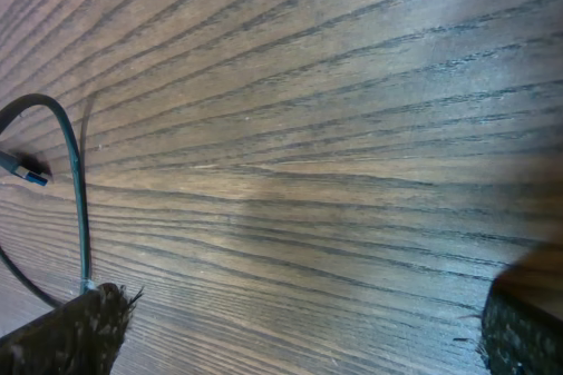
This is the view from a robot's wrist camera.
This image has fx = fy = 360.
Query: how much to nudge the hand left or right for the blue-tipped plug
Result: Left 18.1 centimetres
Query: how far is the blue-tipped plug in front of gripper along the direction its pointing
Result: Approximately 12.3 centimetres
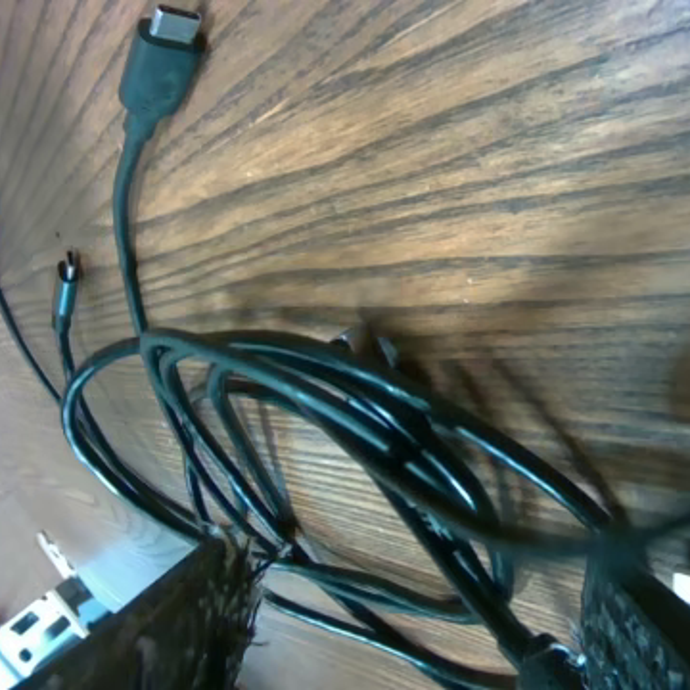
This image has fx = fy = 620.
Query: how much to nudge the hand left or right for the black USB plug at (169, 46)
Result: Left 5.2 centimetres
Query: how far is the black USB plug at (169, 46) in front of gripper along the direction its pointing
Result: Approximately 6.6 centimetres
